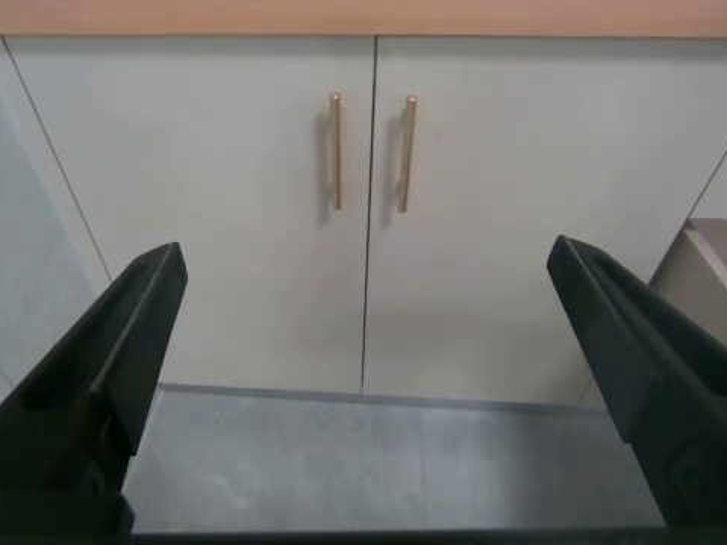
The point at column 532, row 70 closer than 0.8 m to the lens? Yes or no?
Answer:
yes
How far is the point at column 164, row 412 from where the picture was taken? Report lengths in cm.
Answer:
About 100.7 cm from the camera.
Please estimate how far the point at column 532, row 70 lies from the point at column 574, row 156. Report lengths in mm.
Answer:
Straight line: 121 mm.
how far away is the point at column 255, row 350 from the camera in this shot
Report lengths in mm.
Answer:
It's 847 mm away.
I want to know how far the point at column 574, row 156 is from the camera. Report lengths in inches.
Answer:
Approximately 22.5 in.
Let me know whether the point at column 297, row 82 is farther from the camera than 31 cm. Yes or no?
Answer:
yes
